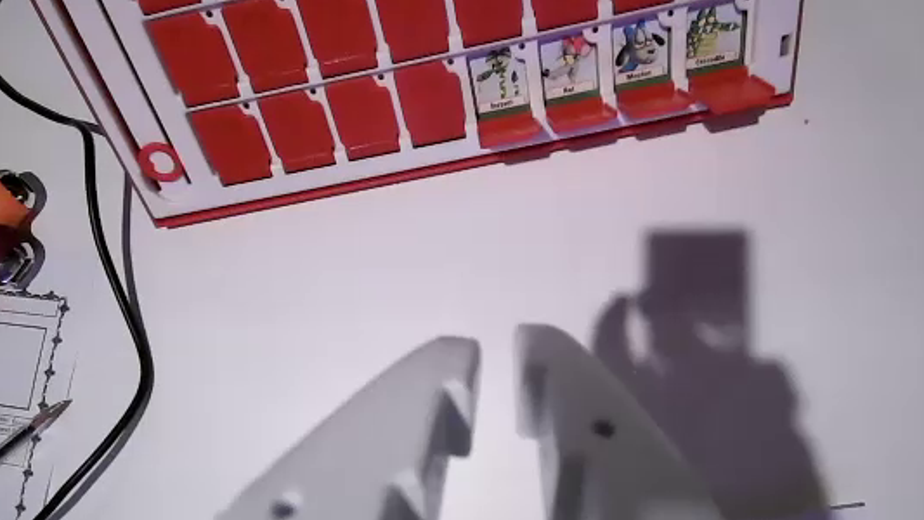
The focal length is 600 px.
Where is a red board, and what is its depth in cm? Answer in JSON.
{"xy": [408, 7], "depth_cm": 24.7}
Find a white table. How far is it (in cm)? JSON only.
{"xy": [858, 233], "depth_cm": 26.9}
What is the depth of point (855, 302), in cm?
26.4
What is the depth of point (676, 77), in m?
0.270
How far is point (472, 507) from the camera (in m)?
0.266
